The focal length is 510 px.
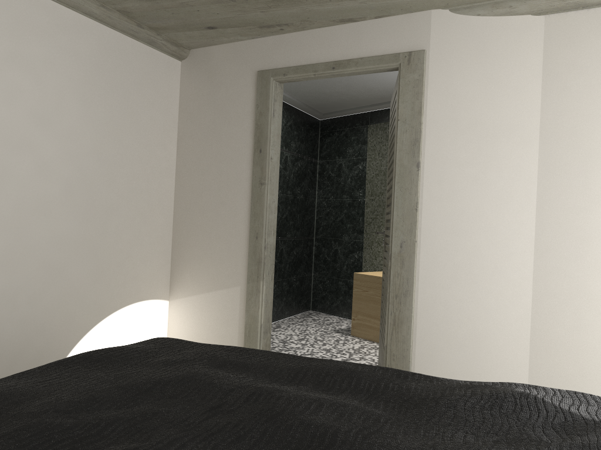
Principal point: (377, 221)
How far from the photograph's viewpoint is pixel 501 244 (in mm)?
3334

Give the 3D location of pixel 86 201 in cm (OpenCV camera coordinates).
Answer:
(-213, -15, 376)

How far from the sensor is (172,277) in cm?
462

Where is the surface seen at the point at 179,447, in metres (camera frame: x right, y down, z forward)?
(-0.43, 0.49, 1.10)

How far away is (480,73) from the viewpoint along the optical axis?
11.2 feet

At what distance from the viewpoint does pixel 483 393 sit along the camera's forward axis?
5.02ft

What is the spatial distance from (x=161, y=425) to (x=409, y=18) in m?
3.12

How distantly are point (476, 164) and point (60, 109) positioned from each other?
2.86m

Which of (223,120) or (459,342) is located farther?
(223,120)

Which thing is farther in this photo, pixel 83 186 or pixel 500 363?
pixel 83 186

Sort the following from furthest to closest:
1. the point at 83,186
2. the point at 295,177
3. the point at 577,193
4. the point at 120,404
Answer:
the point at 295,177
the point at 83,186
the point at 577,193
the point at 120,404

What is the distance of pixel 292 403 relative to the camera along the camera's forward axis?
1376 mm

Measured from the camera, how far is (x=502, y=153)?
334cm

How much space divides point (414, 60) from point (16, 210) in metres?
2.77

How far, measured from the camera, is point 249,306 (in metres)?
4.17

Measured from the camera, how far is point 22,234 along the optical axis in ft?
10.8

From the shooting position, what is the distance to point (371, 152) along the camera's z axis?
6740 millimetres

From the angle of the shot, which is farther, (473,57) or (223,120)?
(223,120)

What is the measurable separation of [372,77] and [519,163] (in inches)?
98.1

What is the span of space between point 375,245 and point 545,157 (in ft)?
11.9

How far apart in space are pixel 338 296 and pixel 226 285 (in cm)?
292

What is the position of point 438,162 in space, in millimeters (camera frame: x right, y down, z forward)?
(416, -401, 3473)

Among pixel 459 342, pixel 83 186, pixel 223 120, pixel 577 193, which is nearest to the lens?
pixel 577 193
